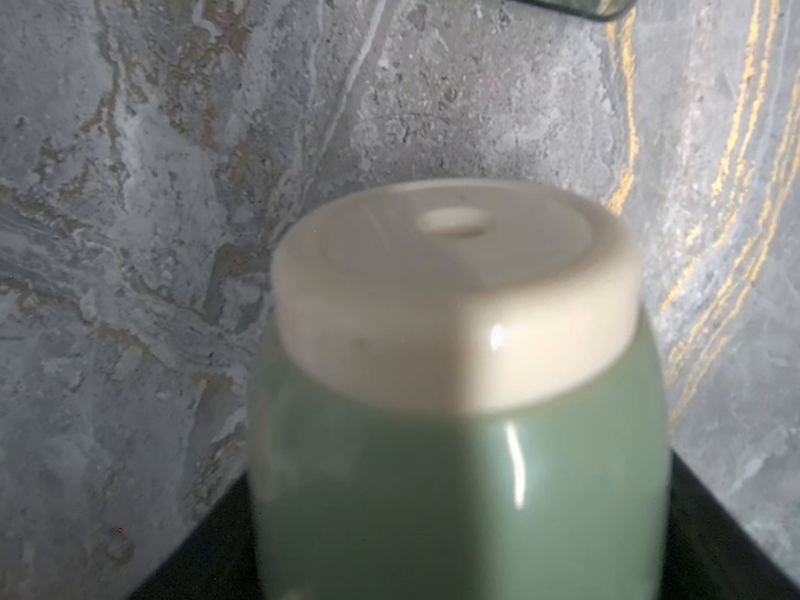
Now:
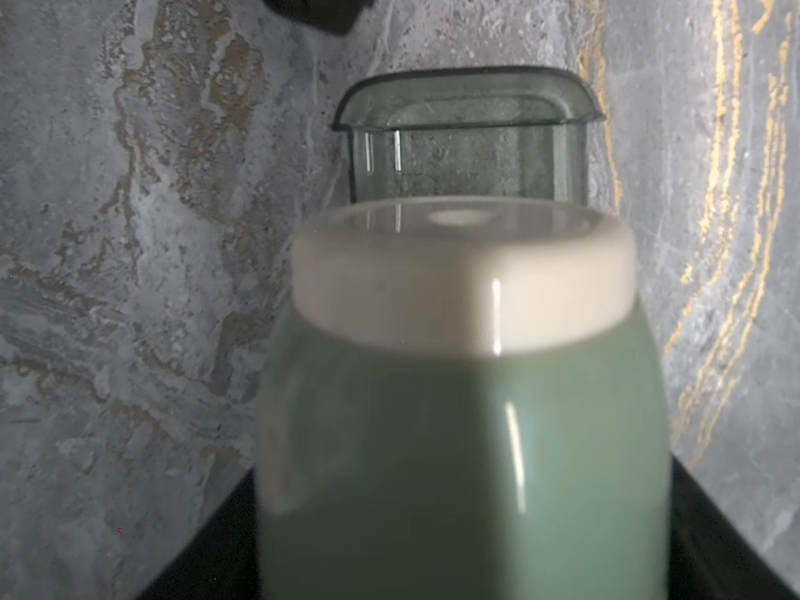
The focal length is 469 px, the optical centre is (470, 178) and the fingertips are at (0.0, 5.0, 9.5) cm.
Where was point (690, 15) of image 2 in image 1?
out of view
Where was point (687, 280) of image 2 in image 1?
[693, 241]
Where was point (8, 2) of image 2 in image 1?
out of view
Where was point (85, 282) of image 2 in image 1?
[67, 202]
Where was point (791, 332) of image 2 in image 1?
[787, 297]
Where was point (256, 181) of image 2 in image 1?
[253, 109]
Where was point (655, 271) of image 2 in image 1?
[662, 230]
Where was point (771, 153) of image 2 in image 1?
[793, 120]
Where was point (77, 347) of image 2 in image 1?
[61, 269]
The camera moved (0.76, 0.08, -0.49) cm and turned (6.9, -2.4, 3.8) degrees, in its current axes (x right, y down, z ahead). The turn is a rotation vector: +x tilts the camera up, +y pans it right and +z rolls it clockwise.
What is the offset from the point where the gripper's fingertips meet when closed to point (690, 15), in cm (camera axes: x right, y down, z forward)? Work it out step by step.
Same point in image 1: out of view, so can't triangulate
Depth ≈ 11.4 cm
Right of the camera ≈ 5.4 cm
Down from the camera ≈ -3.7 cm
Offset = (right, down, depth) − fingertips = (5.4, -3.7, 11.4) − (0.0, 5.0, 9.5) = (5.4, -8.7, 1.9) cm
Would the fingertips close on that exact spot? no
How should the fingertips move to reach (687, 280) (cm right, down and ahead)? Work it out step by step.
Same point in image 1: (693, 241)
Lens distortion: small
Corrected for the turn = (693, 241) rotated by (-6.9, 2.4, -3.8) degrees = (729, 285)
Parallax in x = 729 − 687 = 42 px
Pixels from centre = 729 − 470 = 259 px
Depth = (focal length × move right − pixels from centre × move ahead) / parallax = (469 × 0.76 − 259 × (-0.49)) / 42 = (356.44 − (-126.91)) / 42 = 483.35 / 42 = 11.5 cm
Right of the camera = (x − centre x) × depth / focal length = (687 − 470) × 11.5 / 469 = 5.3 cm
Down from the camera = (y − centre y) × depth / focal length = (280 − 178) × 11.5 / 469 = 2.5 cm
Offset = (right, down, depth) − fingertips = (5.3, 2.5, 11.5) − (0.0, 5.0, 9.5) = (5.3, -2.5, 2.0) cm
Would the fingertips close on that exact spot? no
